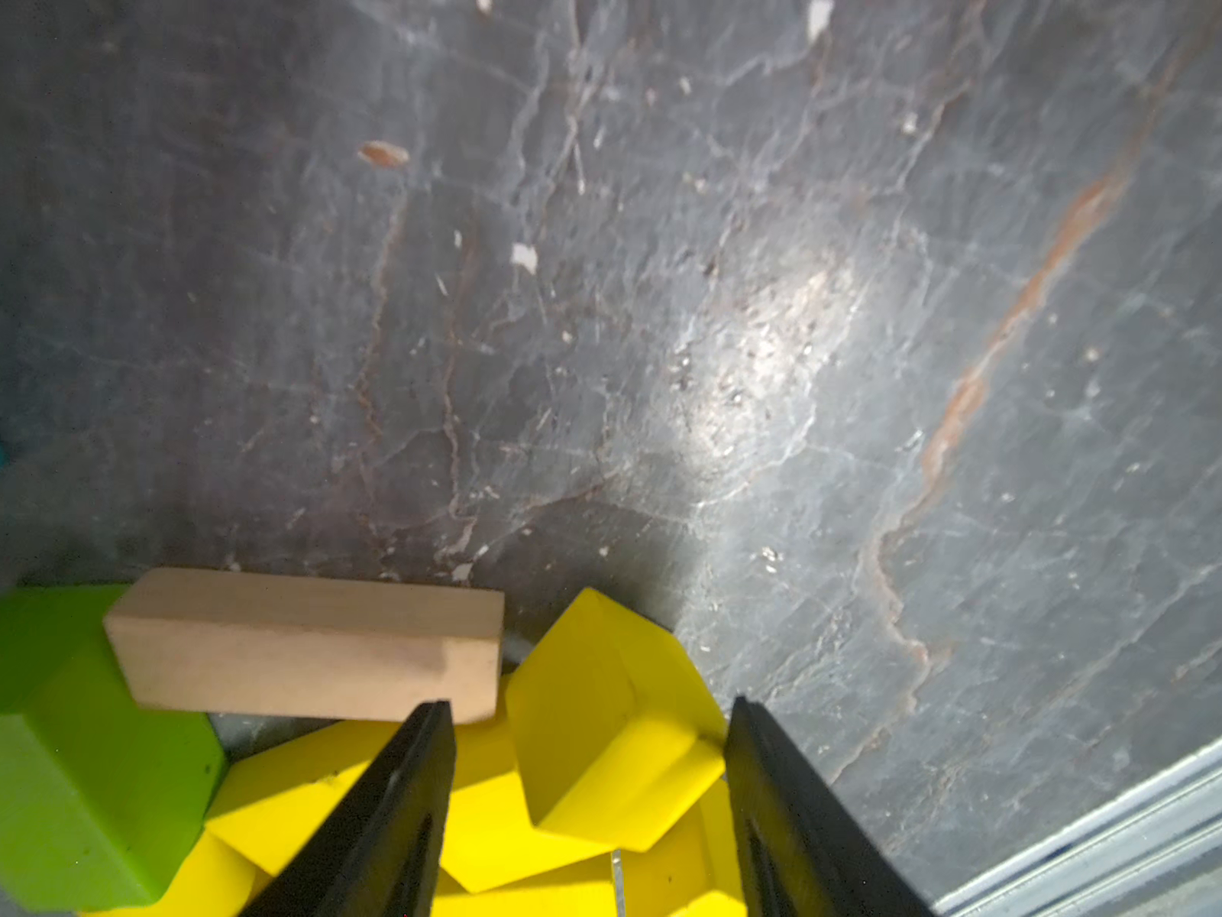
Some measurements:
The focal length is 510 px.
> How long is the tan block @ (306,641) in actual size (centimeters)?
Approximately 7.3cm
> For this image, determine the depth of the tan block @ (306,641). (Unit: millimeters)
Approximately 97mm
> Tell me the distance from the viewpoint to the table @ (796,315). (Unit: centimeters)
Approximately 8.8cm
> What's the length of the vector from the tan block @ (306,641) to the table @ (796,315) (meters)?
Approximately 0.106m
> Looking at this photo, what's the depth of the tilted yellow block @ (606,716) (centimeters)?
Approximately 8.9cm
